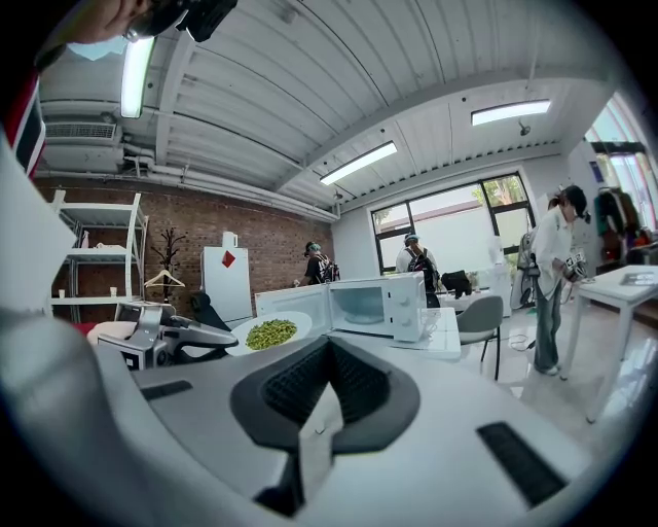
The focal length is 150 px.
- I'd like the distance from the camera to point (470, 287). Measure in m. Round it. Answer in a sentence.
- The camera is separated from point (470, 287) by 1.89 m.
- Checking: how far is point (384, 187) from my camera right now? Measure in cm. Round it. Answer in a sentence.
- Point (384, 187) is at a depth of 293 cm.
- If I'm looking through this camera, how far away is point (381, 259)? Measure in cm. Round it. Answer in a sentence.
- Relative to the camera, point (381, 259) sits at a depth of 328 cm.
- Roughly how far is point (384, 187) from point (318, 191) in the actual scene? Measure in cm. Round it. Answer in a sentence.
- Point (384, 187) and point (318, 191) are 136 cm apart.
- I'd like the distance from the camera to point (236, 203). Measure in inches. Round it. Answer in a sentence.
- Point (236, 203) has a depth from the camera of 87 in.
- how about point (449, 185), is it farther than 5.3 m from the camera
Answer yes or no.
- no
